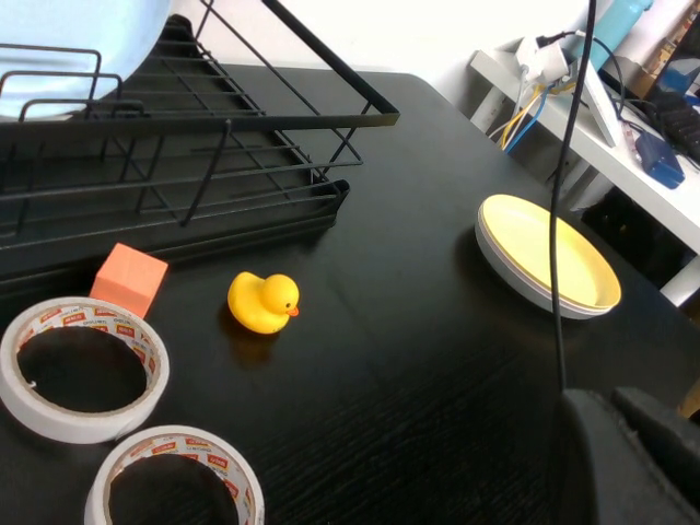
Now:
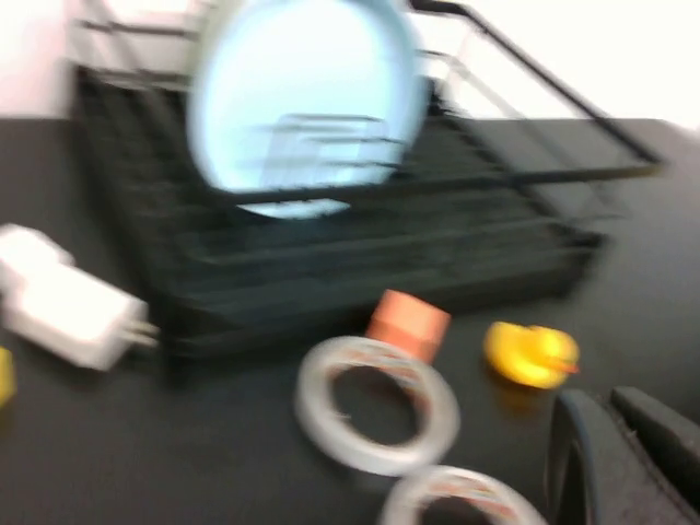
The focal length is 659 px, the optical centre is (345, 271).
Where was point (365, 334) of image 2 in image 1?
[85, 291]
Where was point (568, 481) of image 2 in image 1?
on the gripper
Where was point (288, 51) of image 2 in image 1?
out of view
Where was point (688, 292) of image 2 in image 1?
[423, 237]
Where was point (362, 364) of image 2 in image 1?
[75, 326]
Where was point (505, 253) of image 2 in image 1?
[251, 201]
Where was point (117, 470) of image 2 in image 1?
out of view
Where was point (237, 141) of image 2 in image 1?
out of view
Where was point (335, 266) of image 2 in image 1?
[49, 216]
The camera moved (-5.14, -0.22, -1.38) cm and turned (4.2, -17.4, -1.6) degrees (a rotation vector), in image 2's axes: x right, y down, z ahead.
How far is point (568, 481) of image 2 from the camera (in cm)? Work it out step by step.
Match in image 1: it moves with the camera, so can't triangulate
Estimated depth: about 10.1 cm
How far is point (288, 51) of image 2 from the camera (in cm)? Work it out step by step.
Match in image 1: out of view, so can't triangulate
Estimated depth: about 51.9 cm
